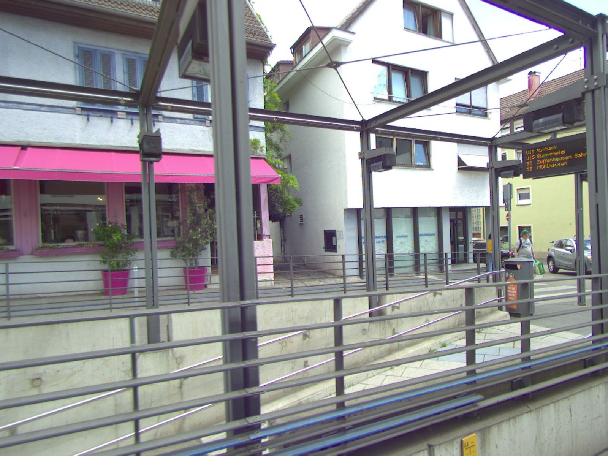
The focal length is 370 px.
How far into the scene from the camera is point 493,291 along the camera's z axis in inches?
264

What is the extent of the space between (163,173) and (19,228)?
12.0ft

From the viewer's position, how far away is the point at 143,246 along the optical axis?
158 inches

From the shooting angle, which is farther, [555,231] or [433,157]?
[555,231]

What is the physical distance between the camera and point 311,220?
16.0 metres

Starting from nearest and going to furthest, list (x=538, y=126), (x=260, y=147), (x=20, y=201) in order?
1. (x=538, y=126)
2. (x=20, y=201)
3. (x=260, y=147)

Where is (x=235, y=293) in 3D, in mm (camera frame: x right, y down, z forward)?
(-1767, 1615, 9632)

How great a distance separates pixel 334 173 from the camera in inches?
555

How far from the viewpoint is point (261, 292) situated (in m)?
10.0

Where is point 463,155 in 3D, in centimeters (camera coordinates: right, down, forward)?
(696, -303, 1618)

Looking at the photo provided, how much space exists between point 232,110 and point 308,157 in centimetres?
1468

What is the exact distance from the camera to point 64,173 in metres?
8.50

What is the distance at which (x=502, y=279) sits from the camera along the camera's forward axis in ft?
22.4

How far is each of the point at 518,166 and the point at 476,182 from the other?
1119 cm

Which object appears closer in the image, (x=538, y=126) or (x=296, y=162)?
(x=538, y=126)

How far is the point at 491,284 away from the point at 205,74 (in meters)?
6.68

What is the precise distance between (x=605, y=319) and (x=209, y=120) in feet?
25.2

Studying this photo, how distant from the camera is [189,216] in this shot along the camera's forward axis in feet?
35.2

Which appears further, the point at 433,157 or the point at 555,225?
the point at 555,225

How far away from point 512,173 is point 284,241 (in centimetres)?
1325

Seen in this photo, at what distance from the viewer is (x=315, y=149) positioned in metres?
15.3

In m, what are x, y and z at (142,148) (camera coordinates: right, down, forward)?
(-1.55, -0.73, 3.64)

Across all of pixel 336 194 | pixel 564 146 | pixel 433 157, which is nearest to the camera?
pixel 564 146
